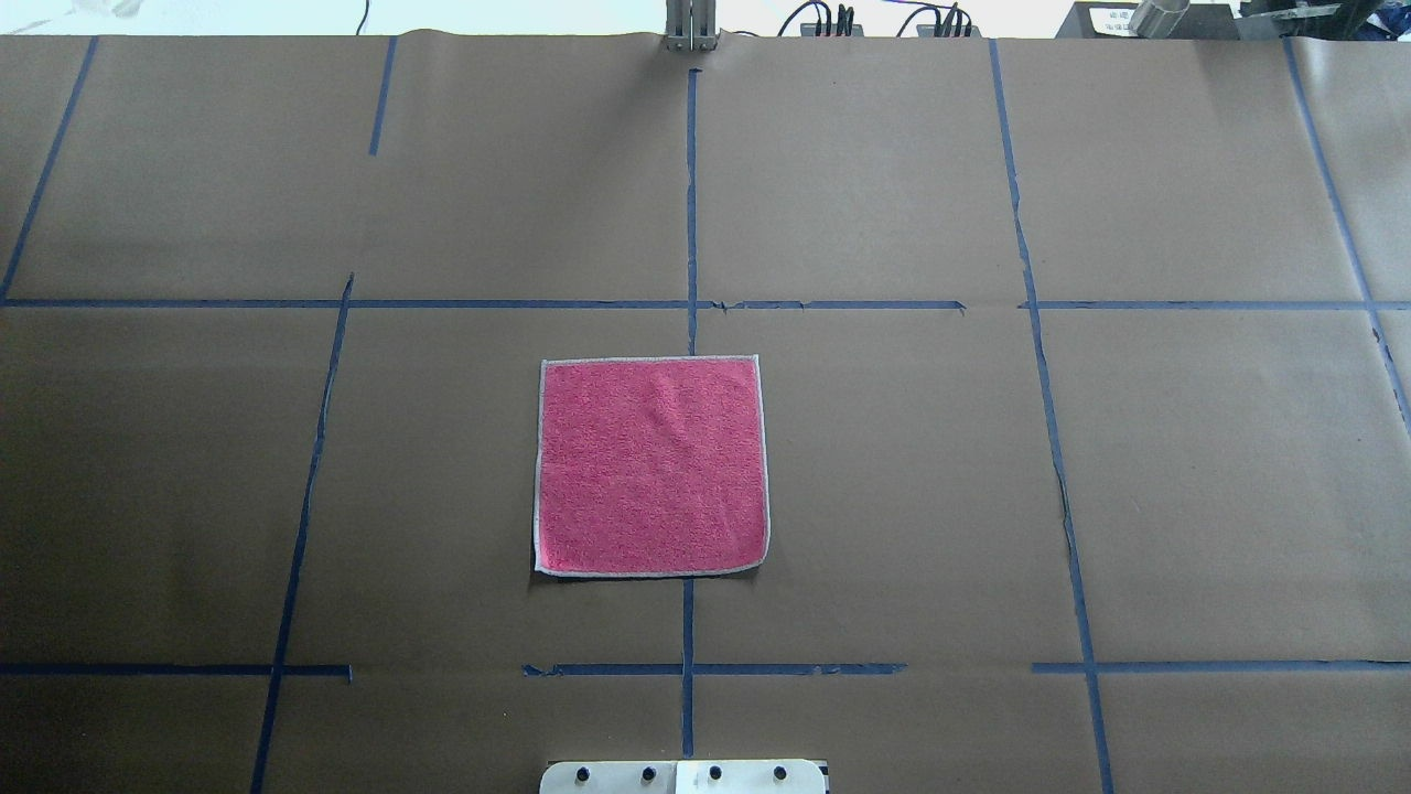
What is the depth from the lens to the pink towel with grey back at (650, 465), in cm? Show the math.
Actual size ~ 24.7 cm
Edge pixels: (535, 468), (766, 462)
Size in the image = sqrt((766 - 535)**2 + (468 - 462)**2) = 231 px
Focal length ~ 770 px
Depth = focal length * actual size / size in the image = 770 * 24.7 / 231 = 82.3 cm
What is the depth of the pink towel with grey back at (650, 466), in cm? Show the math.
Actual size ~ 23.9 cm
Edge pixels: (647, 358), (652, 575)
Size in the image = sqrt((652 - 647)**2 + (575 - 358)**2) = 217 px
Depth = focal length * actual size / size in the image = 770 * 23.9 / 217 = 84.8 cm
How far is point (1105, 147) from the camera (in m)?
0.981
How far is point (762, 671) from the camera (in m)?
0.757
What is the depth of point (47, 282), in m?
0.894
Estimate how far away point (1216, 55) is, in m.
1.030
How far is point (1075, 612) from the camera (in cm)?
77.9
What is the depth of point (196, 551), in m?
0.789
